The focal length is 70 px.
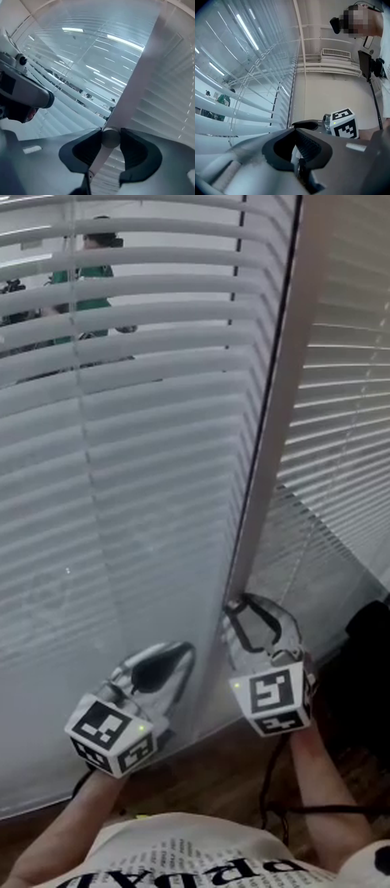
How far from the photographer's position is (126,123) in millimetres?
105

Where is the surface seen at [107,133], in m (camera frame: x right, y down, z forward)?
(0.014, 0.055, 0.101)

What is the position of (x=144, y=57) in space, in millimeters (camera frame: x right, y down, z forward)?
(88, -78, 104)

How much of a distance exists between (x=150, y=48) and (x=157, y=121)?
0.158 metres

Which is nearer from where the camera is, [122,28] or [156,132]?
[156,132]

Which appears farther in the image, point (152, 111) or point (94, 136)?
point (152, 111)

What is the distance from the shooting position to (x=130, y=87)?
107 mm

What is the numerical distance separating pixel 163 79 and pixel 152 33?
0.117 metres

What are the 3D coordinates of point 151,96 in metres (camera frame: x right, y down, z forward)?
(0.115, -0.002, 0.125)

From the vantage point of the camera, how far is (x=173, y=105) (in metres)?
0.110

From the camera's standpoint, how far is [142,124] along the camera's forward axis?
0.405 ft

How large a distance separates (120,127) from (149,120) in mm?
73

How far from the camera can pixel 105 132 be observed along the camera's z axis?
102mm

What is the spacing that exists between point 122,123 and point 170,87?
148 millimetres

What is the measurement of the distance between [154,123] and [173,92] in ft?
0.302

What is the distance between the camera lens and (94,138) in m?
0.089

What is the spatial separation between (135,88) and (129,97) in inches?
0.73

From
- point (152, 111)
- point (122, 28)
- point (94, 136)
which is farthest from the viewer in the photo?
point (122, 28)

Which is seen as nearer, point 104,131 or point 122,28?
point 104,131

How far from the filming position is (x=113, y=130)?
0.100 meters

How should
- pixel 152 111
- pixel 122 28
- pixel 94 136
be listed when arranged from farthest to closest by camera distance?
pixel 122 28, pixel 152 111, pixel 94 136

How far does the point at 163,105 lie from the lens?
117mm

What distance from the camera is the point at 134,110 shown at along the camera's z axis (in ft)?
0.341
